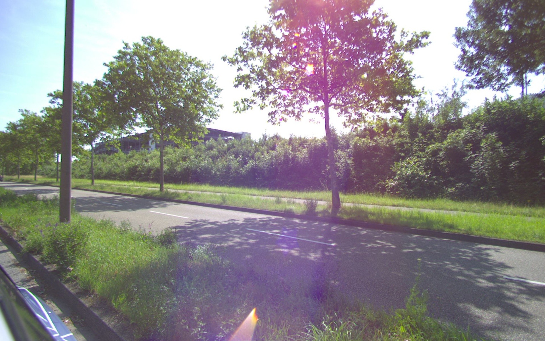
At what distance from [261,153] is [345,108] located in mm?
18930

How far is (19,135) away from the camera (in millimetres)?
49439

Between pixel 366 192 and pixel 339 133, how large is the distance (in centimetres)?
1080

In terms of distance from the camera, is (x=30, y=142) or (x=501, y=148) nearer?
(x=501, y=148)

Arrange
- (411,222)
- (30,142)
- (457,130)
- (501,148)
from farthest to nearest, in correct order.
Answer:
(30,142) > (457,130) > (501,148) > (411,222)

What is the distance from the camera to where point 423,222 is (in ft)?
28.6

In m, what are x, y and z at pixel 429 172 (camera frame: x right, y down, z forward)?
(11.38, 0.16, 20.07)

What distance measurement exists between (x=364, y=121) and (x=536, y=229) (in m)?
8.54

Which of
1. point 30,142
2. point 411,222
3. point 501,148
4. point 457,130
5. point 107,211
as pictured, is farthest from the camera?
point 30,142

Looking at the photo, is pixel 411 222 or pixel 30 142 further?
pixel 30 142

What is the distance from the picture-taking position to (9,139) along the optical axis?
4815 cm

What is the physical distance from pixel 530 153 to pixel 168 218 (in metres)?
21.2

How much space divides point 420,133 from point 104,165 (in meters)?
63.0

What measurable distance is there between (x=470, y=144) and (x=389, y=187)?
5.69 metres

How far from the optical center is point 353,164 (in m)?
24.8

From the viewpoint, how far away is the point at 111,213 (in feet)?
38.9

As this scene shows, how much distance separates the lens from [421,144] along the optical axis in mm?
23085

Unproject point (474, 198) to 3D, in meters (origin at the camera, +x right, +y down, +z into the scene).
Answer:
(12.50, 1.69, 17.16)

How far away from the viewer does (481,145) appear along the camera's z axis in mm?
18302

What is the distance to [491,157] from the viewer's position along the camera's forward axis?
17.3 metres

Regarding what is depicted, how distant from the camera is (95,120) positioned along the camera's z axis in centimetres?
3041

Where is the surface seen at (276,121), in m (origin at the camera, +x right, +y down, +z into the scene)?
(0.39, -2.37, 14.40)

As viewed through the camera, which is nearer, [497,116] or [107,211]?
[107,211]
